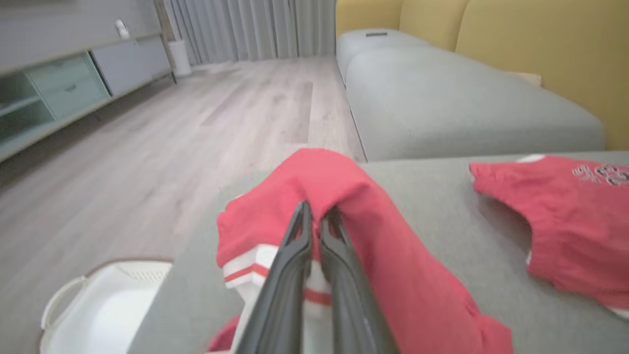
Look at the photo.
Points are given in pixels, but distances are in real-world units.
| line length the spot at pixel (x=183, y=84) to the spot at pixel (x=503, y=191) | 117.0 in |
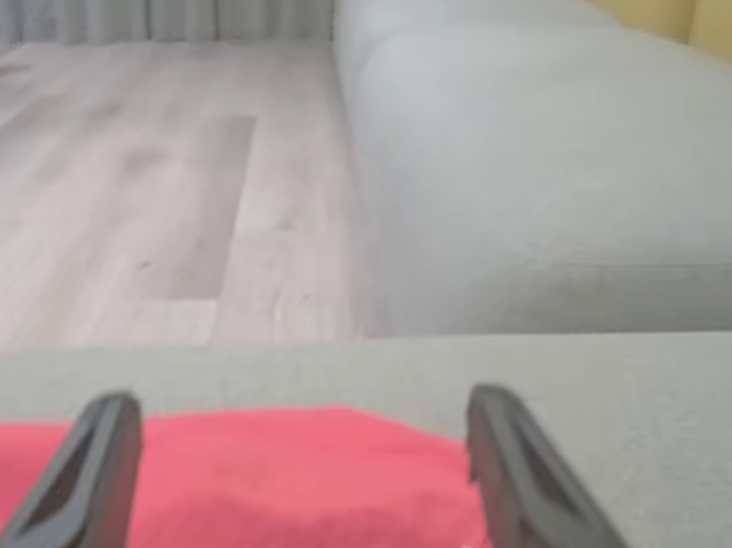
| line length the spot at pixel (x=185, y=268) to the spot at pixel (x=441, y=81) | 21.9 in |
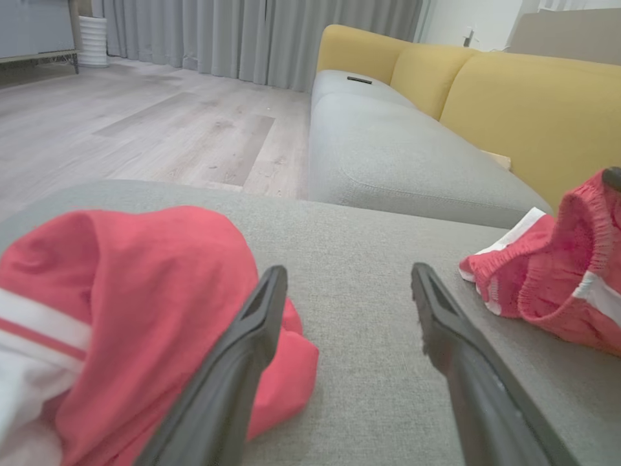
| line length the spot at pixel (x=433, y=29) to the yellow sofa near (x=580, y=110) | 98.1 in |
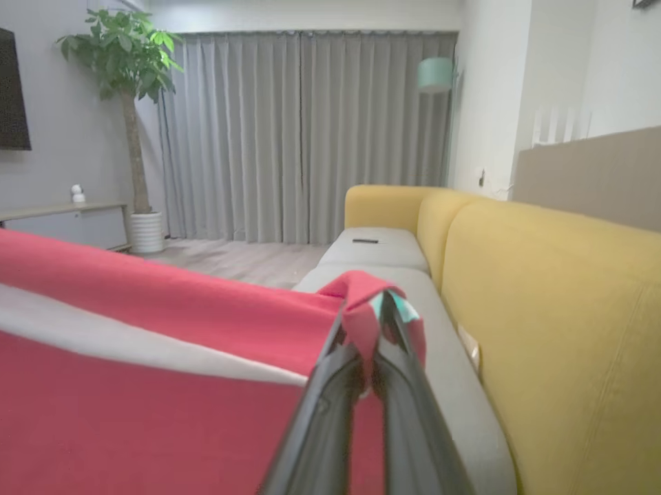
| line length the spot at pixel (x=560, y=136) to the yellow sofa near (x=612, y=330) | 53.7 in |
